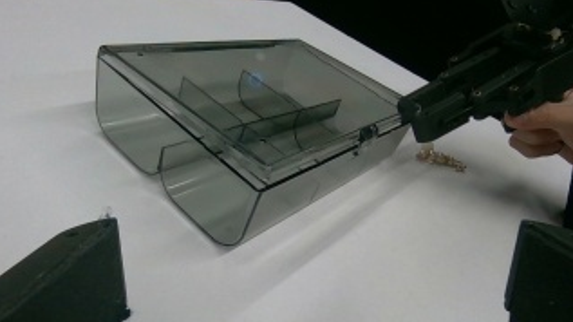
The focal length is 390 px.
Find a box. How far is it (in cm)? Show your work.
Pixel: (273, 142)
Endpoints: (115, 146), (402, 138)
Span in pixels = √((402 − 115)² + (146 − 138)²) = 287 px
Physical span ≈ 19.6 cm
Depth = focal length × physical span ÷ span in pixels = 390 × 19.6 ÷ 287 = 26.6 cm
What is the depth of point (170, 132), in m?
0.187
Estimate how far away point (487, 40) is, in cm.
30.8
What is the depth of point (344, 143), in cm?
21.4
